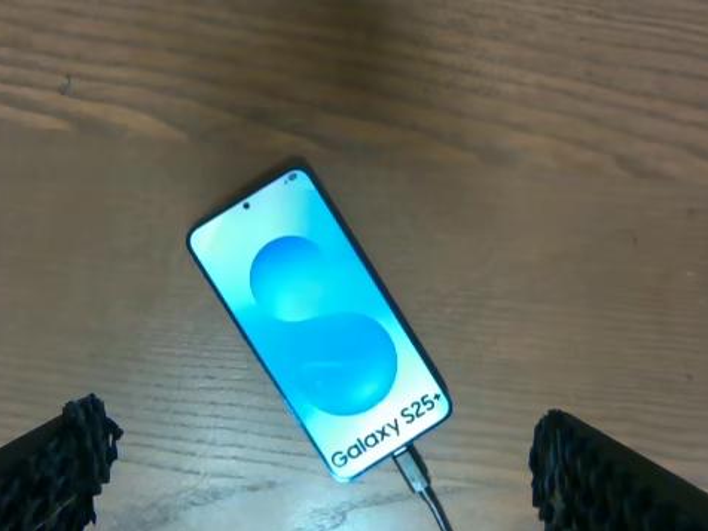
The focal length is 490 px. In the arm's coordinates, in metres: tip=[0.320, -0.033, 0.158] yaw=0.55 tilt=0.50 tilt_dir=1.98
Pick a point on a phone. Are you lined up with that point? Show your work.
Phone: pixel (319, 338)
Spot straight below the gripper: (295, 345)
Gap right in the picture ~ 0.013 m
Gap up in the picture ~ 0.004 m
Picture right, in the arm's axes = (cos(yaw), sin(yaw)) = (cos(0.55), sin(0.55)) = (0.853, 0.523)
Picture up, in the arm's axes = (-sin(yaw), cos(yaw)) = (-0.523, 0.853)
Move = gap right * picture right + gap up * picture up = 0.013 * (0.853, 0.523) + 0.004 * (-0.523, 0.853) = (0.009, 0.010) m
New position = tip + move = (0.320, -0.033) + (0.009, 0.010) = (0.329, -0.023) m
Length of the move = sqrt(0.009**2 + 0.010**2) = 0.013 m
Lined up (within 0.02 m)? 0.013 < 0.02, so yes
